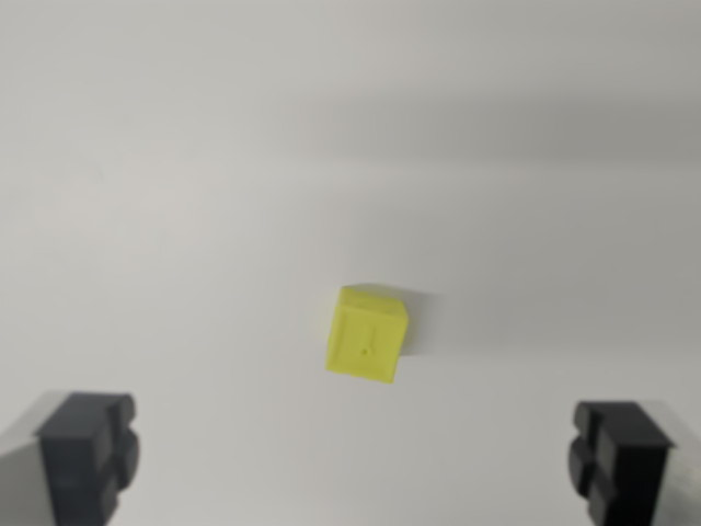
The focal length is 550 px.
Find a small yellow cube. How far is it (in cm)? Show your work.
Position in the image: (369, 334)
Edge pixels: (358, 376), (376, 291)
Span in pixels = √((376 − 358)² + (376 − 291)²) = 87 px
Actual span ≈ 7.2 cm
Distance = focal length × actual span / span in pixels = 550 × 7.2 / 87 = 45.5 cm
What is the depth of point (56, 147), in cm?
43.5
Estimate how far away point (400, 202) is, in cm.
44.8
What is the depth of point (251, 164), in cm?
43.9
